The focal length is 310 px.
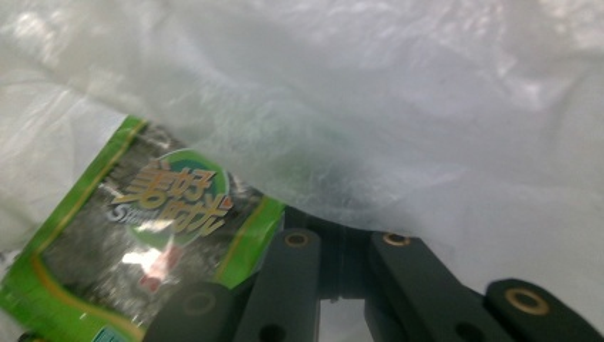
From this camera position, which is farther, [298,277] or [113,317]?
[113,317]

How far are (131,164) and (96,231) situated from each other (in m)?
0.035

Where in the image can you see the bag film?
[392,107]

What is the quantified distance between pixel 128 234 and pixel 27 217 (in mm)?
77

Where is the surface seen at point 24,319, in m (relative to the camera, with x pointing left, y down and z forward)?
(0.117, 0.063, 0.131)

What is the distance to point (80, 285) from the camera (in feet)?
0.410

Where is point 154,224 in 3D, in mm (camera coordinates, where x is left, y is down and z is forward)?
(64, 24, 135)

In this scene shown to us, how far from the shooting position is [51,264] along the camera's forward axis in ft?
0.435

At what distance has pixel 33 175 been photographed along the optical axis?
0.173 metres

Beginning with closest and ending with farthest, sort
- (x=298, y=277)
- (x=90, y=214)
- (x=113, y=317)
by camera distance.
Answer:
(x=298, y=277), (x=113, y=317), (x=90, y=214)

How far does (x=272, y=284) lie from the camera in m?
0.056

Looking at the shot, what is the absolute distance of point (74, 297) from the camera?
0.404ft

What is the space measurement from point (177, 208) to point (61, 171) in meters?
0.089

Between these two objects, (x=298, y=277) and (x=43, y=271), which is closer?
(x=298, y=277)

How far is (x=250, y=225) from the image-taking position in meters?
0.122

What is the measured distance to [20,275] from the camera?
134mm

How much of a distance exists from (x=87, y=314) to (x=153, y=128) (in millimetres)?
88

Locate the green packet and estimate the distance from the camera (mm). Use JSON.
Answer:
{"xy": [143, 241], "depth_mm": 132}

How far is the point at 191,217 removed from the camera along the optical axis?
0.134 meters
